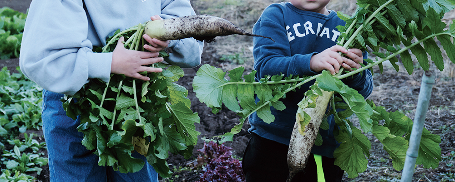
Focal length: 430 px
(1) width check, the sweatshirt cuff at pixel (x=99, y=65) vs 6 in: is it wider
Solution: Nope
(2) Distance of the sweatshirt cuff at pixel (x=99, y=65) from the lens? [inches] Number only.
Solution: 42.2
